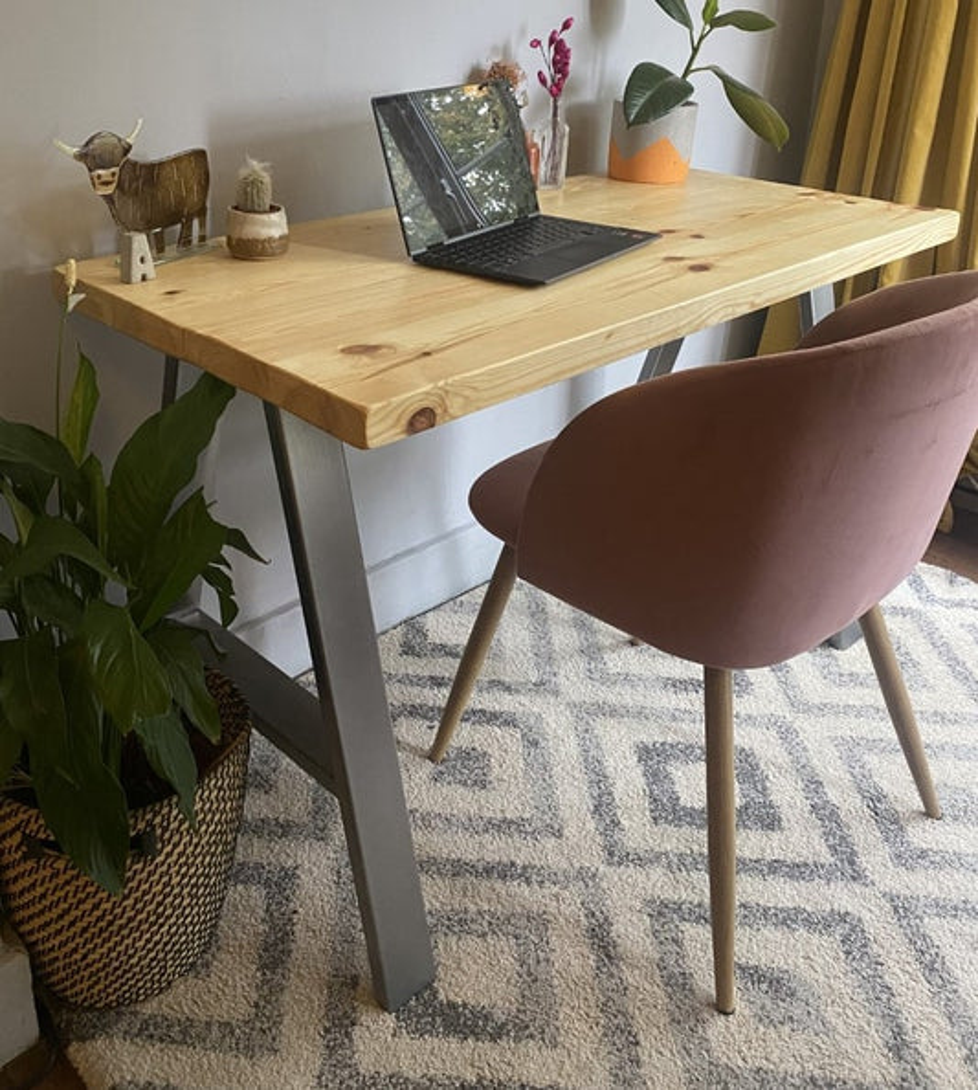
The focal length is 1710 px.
> how far apart the laptop seen at x=481, y=188 and the laptop keyboard seen at x=511, y=243
A rough figure will do.
0.1 m
> What is the length of the wooden highland cow figurine at its widest or tallest, whichever is longer? A rough figure will do.
0.2 m
> In the real world, how long is the laptop? A rough figure will do.
0.3 m
> For this image, determine the depth of the laptop keyboard. A rough figure will do.
2.2 m
> Where along the depth axis is the laptop, counting from the camera? A rough figure will do.
2.2 m
> Distance of the wooden highland cow figurine from the lens? A rough figure will do.
2.0 m
